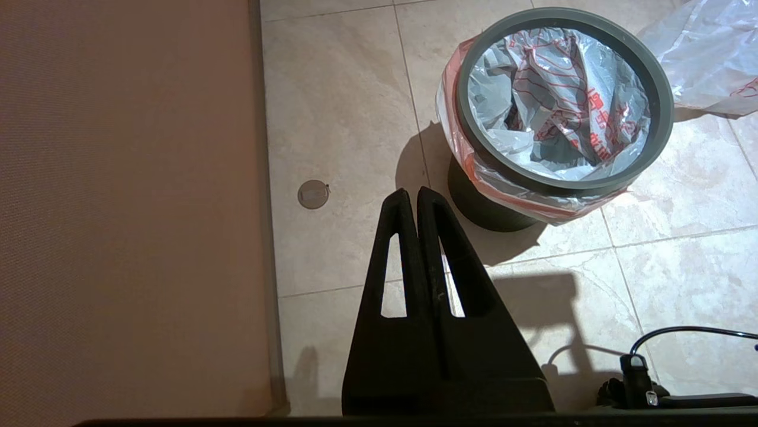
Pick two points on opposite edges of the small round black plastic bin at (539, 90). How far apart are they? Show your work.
Actual size ≈ 25.0 cm
Edges: (466, 54), (661, 151)
Size in the image = √((661 - 466)² + (151 - 54)²) = 218 px
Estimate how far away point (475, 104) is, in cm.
49.4
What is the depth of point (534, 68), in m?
0.526
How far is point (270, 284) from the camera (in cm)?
66.2
